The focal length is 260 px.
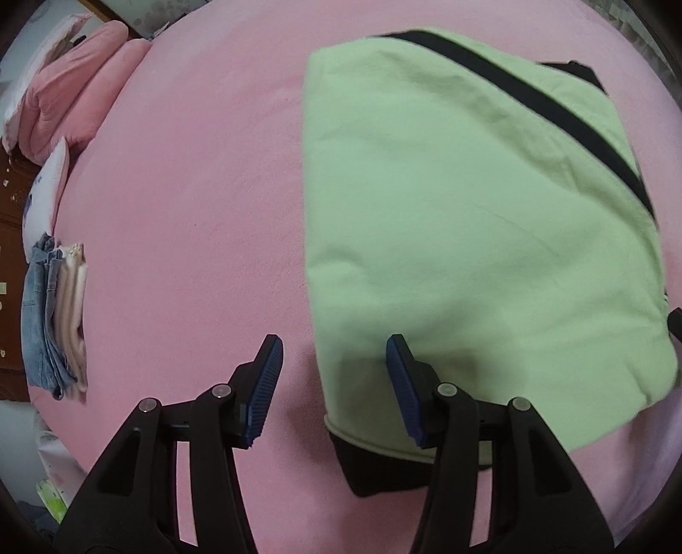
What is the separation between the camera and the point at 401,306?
0.427 ft

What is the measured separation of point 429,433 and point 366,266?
0.09 meters

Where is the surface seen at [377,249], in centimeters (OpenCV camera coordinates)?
(2.1, -1.6, 13.5)

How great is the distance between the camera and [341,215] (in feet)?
0.47

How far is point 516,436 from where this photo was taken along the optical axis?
0.172 feet

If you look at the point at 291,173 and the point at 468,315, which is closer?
the point at 468,315

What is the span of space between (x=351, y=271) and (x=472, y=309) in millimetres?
67

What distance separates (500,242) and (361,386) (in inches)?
4.25

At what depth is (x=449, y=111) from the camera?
0.14 metres

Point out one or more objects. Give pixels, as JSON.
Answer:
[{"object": "salmon-pink quilt", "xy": [72, 89]}, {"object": "plain pink bed cover", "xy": [192, 214]}, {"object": "white pillow", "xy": [49, 191]}]

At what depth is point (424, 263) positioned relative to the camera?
0.13 m

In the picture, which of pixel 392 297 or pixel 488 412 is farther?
pixel 392 297

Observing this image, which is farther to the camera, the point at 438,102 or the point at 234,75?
the point at 234,75

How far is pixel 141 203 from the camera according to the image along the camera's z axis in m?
0.25

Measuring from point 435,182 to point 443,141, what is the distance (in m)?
0.03

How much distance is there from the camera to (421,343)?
0.12m

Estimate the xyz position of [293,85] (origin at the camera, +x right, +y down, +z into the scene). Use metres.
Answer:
(-0.047, -0.205, 0.218)

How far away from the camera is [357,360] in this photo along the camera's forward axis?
12.9 cm
